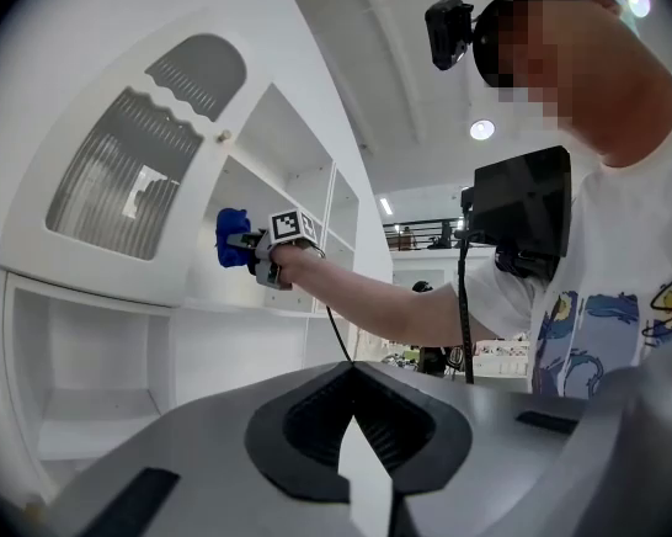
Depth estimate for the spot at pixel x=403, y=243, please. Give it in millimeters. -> approx. 4888mm
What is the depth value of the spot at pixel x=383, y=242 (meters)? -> approx. 2.307m
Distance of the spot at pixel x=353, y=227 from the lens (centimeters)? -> approx. 92.6cm
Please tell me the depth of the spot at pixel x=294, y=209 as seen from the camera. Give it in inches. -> approx. 14.6in
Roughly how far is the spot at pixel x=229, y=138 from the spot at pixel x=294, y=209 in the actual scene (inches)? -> approx. 8.3in
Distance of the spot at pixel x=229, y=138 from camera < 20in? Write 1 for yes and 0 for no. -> 1
